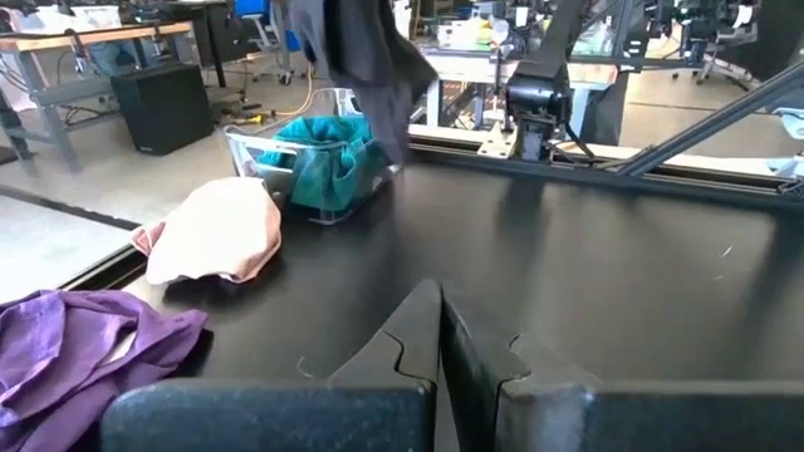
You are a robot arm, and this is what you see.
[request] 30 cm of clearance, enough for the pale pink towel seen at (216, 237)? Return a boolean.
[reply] True
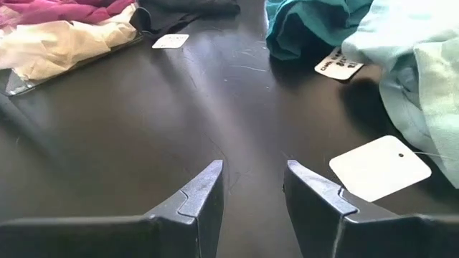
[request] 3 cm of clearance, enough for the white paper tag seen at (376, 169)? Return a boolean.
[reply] False
